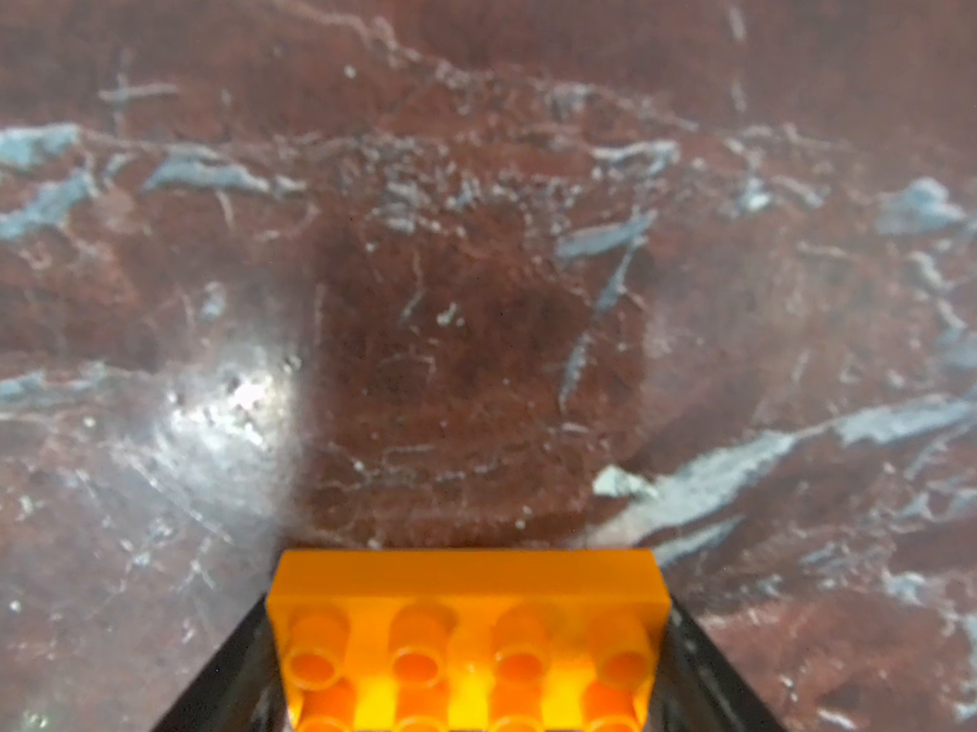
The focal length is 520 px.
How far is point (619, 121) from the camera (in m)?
0.064
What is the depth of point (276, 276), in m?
0.072
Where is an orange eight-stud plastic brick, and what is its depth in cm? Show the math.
Pixel: (426, 645)
Edges: (277, 652), (657, 652)
Size in pixels = 657 - 277 = 380 px
True size: about 6.0 cm
Distance = focal length * true size / size in pixels = 520 * 6.0 / 380 = 8.2 cm
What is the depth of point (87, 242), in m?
0.070
